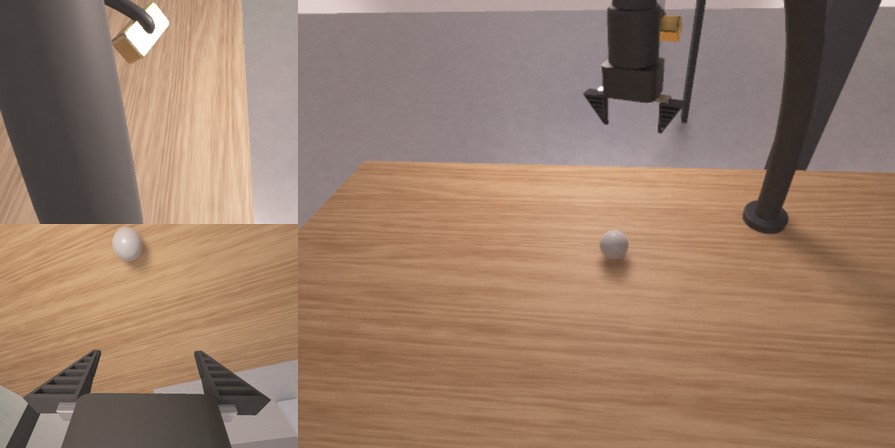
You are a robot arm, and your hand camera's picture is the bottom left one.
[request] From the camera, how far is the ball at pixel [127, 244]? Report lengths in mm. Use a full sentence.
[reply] Seen from the camera, the ball at pixel [127, 244] lies at a depth of 293mm.
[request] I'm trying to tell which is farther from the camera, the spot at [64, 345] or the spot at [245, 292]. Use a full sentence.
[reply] Comparing the spot at [245, 292] and the spot at [64, 345], the more distant object is the spot at [64, 345].
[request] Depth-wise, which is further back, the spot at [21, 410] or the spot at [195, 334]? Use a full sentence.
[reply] Measured from the camera, the farther of the spot at [21, 410] and the spot at [195, 334] is the spot at [21, 410].
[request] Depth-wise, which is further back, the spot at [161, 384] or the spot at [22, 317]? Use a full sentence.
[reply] Comparing how far the spot at [161, 384] and the spot at [22, 317] are from the camera, the farther is the spot at [161, 384].
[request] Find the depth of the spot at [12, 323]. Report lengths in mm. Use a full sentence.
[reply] By my estimate, the spot at [12, 323] is 472mm from the camera.
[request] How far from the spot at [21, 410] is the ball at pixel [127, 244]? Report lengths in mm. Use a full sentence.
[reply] A string stretched from the ball at pixel [127, 244] to the spot at [21, 410] would measure 2790mm.
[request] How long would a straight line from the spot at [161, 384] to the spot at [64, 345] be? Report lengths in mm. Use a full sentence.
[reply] The distance of the spot at [161, 384] from the spot at [64, 345] is about 414mm.
